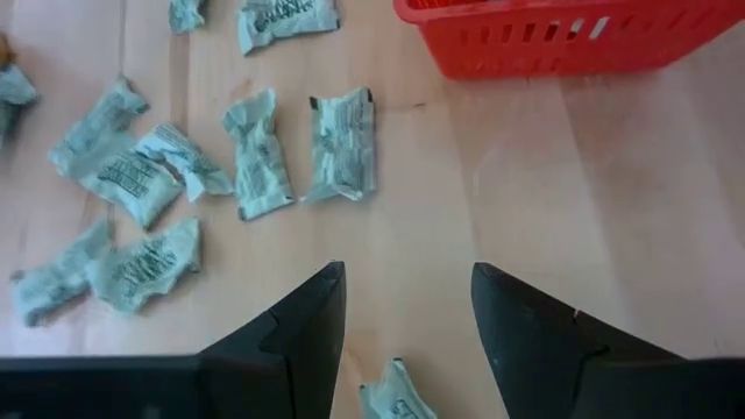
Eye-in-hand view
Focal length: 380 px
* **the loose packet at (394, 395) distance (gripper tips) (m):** 0.058
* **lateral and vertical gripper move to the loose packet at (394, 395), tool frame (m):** 0.003 left, then 0.057 down
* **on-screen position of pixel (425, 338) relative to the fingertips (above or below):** below
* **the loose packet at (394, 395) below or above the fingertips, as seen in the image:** below
